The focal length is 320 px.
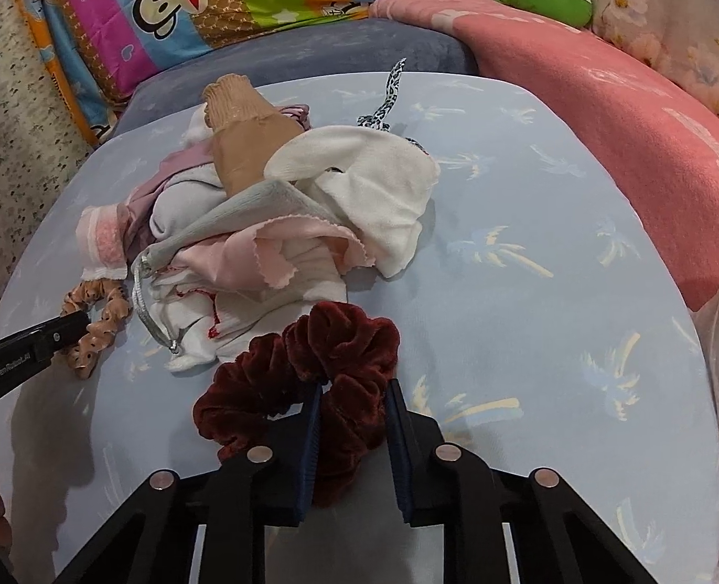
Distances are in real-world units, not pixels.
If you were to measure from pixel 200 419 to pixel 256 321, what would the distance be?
55 mm

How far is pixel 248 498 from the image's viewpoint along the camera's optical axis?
5.8 centimetres

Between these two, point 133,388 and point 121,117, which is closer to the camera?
point 133,388

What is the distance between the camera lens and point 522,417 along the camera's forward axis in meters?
0.116

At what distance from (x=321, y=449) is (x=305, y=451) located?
2.5 cm

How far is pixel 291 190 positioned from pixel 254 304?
5.8cm

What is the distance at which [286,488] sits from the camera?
6.5 cm

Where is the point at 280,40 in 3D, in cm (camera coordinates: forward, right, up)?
(58.0, -18.0, 59.8)

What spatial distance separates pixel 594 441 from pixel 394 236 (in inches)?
5.14

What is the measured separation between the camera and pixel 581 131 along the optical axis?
332 mm

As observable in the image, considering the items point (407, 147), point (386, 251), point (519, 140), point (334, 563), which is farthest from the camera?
point (519, 140)

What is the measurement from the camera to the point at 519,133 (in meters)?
0.237

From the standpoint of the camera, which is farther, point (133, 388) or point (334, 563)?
point (133, 388)

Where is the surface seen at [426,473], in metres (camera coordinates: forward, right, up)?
(0.070, 0.017, -0.045)

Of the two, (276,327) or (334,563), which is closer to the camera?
(334,563)

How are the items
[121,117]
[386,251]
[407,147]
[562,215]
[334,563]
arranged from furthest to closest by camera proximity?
1. [121,117]
2. [562,215]
3. [386,251]
4. [407,147]
5. [334,563]

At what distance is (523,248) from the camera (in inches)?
6.48

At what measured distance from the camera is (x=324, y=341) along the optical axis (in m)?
0.115

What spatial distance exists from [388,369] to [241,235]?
0.231ft

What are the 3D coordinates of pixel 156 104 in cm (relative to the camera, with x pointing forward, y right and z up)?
(40.8, -34.4, 33.1)

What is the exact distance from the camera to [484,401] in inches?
4.80

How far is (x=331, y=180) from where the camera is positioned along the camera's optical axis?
134mm

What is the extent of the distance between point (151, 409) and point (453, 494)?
14.3cm
